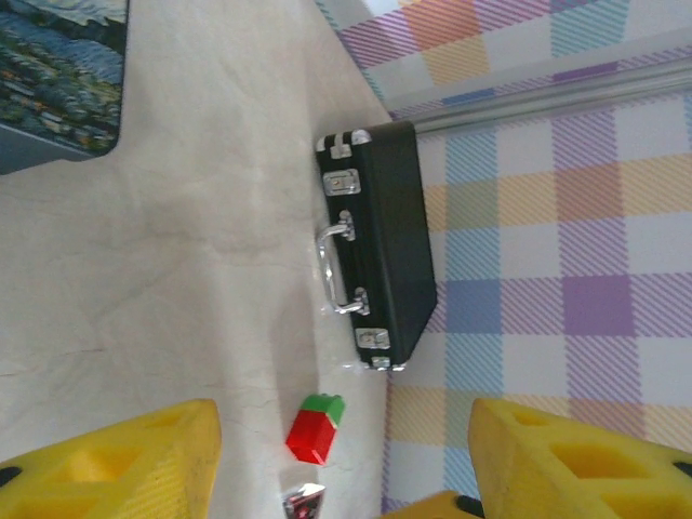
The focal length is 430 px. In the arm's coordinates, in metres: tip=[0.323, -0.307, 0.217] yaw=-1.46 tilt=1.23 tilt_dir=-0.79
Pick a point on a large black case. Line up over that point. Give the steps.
Large black case: pixel (369, 164)
Going straight down, the gripper lands: left of the picture
Gap right in the picture ≈ 0.324 m
Gap up in the picture ≈ 0.201 m
Picture right, in the arm's axes = (cos(yaw), sin(yaw)) = (cos(-1.46), sin(-1.46)) = (0.111, -0.994)
Picture up, in the arm's axes = (-sin(yaw), cos(yaw)) = (0.994, 0.111)
Move = gap right × picture right + gap up × picture up = 0.324 × (0.111, -0.994) + 0.201 × (0.994, 0.111) = (0.236, -0.300) m
Target = tip + move = (0.323, -0.307) + (0.236, -0.300) = (0.559, -0.607) m
Length of the move = √(0.236² + (-0.300)²) = 0.382 m
Already lined up (within 0.02 m)? 0.382 ≥ 0.02, so no
